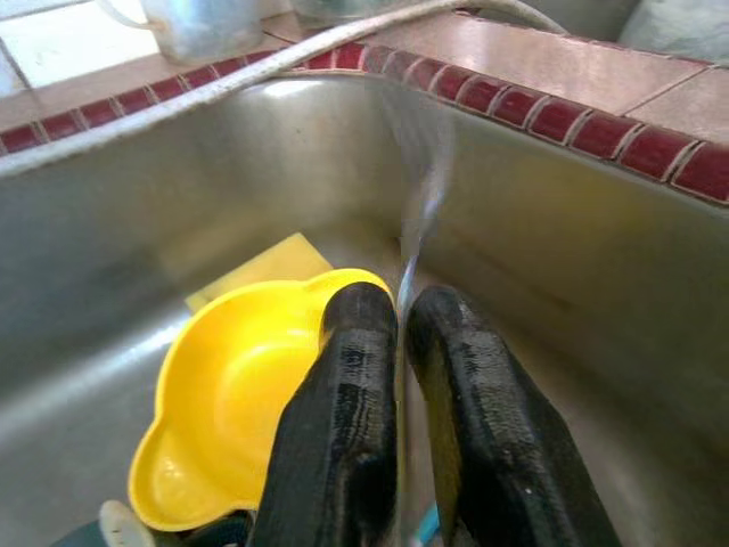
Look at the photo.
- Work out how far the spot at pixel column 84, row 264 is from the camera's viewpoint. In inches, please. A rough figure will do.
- 10 in
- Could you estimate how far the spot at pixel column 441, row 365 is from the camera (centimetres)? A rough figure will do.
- 7 cm
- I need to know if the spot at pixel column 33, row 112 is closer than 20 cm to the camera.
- No
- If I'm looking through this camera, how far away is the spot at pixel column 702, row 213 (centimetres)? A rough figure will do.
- 15 cm
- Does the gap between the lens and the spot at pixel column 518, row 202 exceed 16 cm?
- Yes
